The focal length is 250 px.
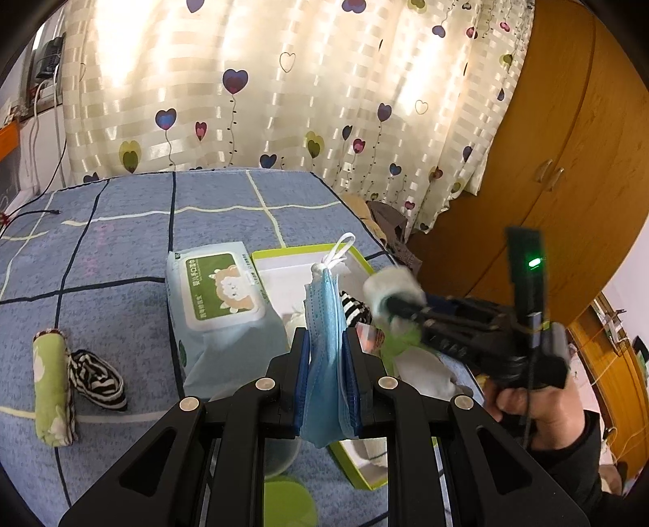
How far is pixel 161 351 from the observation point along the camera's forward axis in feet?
0.65

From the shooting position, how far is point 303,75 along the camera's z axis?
451mm

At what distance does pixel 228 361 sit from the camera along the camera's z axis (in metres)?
0.17

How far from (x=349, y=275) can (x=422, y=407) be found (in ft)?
0.99

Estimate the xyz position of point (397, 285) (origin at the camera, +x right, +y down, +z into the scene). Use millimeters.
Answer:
(75, 14, 242)

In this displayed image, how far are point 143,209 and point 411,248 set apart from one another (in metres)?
1.07

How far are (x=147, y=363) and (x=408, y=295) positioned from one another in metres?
0.26

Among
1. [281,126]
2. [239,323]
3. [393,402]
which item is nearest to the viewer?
[393,402]

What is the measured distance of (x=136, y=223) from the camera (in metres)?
0.30

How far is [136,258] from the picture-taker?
0.859 ft

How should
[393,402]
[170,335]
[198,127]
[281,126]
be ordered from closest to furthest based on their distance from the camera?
[393,402] → [170,335] → [198,127] → [281,126]

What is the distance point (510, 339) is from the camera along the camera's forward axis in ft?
0.43

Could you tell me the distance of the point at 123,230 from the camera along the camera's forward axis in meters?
0.28

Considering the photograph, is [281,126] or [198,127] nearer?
[198,127]

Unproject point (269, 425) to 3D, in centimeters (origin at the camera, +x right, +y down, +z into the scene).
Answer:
(-1.6, 4.8, 6.6)

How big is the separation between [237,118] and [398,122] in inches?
20.09

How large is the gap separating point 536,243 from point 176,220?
43.0 centimetres

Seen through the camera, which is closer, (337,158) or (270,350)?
(270,350)

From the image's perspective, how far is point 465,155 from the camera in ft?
2.34

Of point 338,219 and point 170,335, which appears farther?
point 338,219

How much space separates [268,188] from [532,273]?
1.558 ft

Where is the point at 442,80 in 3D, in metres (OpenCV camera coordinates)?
(0.374, -0.595, 0.536)

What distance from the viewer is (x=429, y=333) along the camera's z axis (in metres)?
0.17
